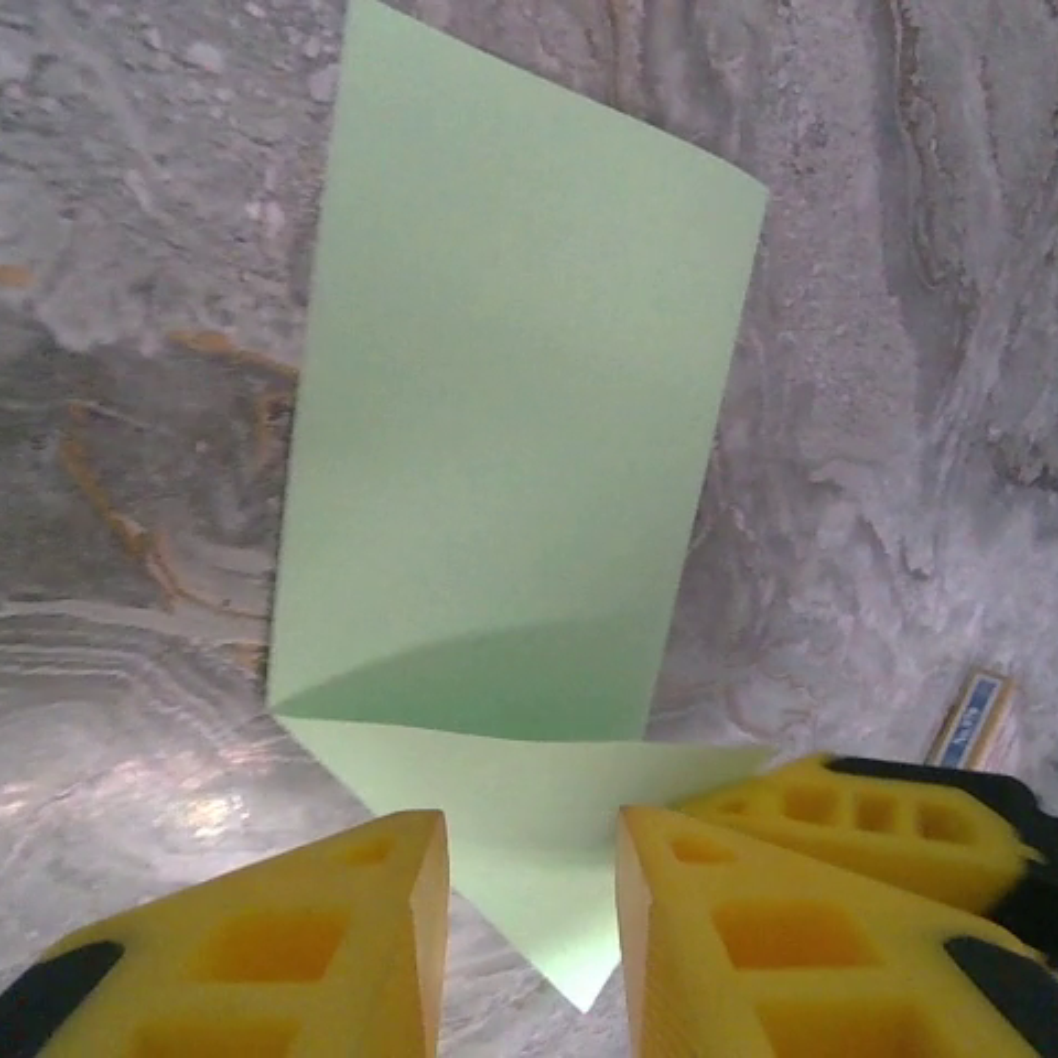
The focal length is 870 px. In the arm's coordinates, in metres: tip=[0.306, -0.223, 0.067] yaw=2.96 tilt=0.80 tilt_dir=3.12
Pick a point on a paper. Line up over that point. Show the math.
Paper: pixel (505, 439)
Spot straight below the gripper: (273, 684)
Gap right in the picture ≈ 0.046 m
Gap up in the picture ≈ 0.030 m
Picture right, in the arm's axes = (cos(yaw), sin(yaw)) = (cos(2.96), sin(2.96)) = (-0.984, 0.181)
Picture up, in the arm's axes = (-sin(yaw), cos(yaw)) = (-0.181, -0.984)
Move = gap right × picture right + gap up × picture up = 0.046 × (-0.984, 0.181) + 0.030 × (-0.181, -0.984) = (-0.051, -0.021) m
Goal = tip + move = (0.306, -0.223) + (-0.051, -0.021) = (0.255, -0.244) m
Distance to move = √((-0.051)² + (-0.021)²) = 0.055 m
Already lined up (within 0.02 m)? 0.055 ≥ 0.02, so no
